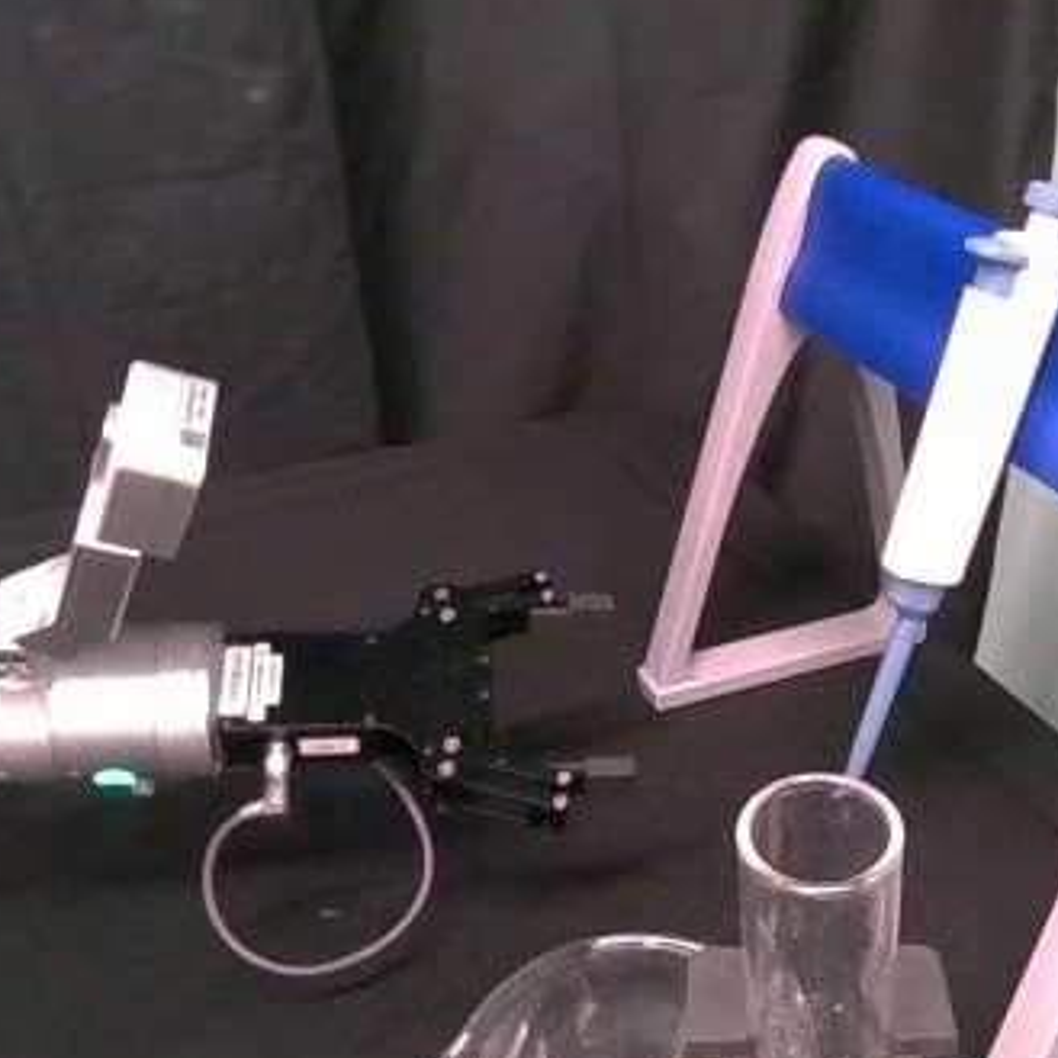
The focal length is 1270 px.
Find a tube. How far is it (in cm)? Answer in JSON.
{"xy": [818, 834], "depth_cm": 14.0}
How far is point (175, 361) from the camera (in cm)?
78.2
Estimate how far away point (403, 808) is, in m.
0.57
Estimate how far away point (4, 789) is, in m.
0.57
